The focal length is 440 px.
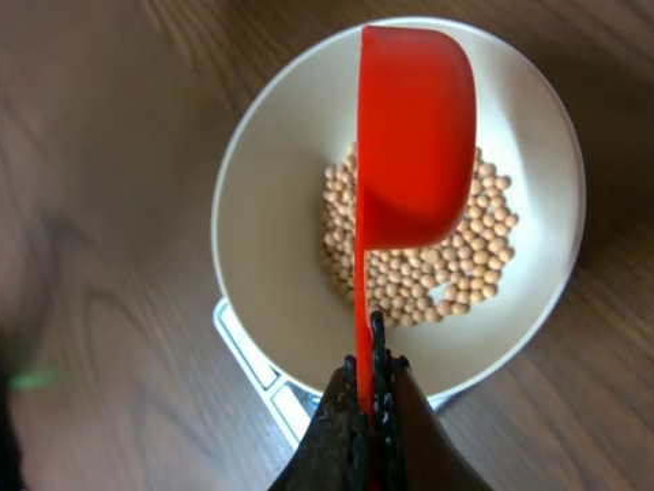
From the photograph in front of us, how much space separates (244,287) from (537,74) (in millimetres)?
160

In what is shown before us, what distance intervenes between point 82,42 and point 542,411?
554 mm

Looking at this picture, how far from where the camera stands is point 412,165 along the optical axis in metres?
0.10

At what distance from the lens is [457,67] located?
4.34 inches

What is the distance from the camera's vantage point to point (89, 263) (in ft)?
1.42

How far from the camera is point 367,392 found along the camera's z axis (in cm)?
7.8

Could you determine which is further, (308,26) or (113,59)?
(113,59)

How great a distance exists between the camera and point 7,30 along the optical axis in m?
0.57

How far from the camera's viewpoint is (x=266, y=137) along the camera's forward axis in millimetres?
233

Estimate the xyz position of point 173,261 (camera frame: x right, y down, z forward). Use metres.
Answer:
(-0.127, 0.013, 0.380)

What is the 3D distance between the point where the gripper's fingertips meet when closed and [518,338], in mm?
86

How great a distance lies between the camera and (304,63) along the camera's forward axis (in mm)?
214

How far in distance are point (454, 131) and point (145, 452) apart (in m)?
0.37

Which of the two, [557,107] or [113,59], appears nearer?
[557,107]

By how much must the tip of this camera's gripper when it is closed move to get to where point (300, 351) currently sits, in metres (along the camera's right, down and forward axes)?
(-0.019, 0.015, 0.113)

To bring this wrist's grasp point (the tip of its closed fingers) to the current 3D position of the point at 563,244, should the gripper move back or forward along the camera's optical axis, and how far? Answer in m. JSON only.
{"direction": "forward", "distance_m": 0.055}

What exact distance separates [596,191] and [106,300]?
398 millimetres

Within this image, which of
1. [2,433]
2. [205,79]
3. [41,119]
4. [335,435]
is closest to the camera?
[335,435]

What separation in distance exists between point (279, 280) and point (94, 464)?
0.28m

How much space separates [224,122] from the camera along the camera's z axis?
376 mm

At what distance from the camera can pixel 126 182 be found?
16.67 inches

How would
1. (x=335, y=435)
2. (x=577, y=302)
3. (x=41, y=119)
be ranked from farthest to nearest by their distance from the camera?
1. (x=41, y=119)
2. (x=577, y=302)
3. (x=335, y=435)

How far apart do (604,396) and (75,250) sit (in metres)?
0.45

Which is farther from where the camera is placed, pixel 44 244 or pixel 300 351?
pixel 44 244

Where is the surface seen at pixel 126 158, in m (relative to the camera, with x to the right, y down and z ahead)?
(-0.188, -0.081, 0.428)

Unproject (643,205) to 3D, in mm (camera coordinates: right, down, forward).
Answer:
(170, -22, 224)

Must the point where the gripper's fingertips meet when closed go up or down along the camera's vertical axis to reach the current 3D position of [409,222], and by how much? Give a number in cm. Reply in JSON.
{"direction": "up", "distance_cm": 4.0}
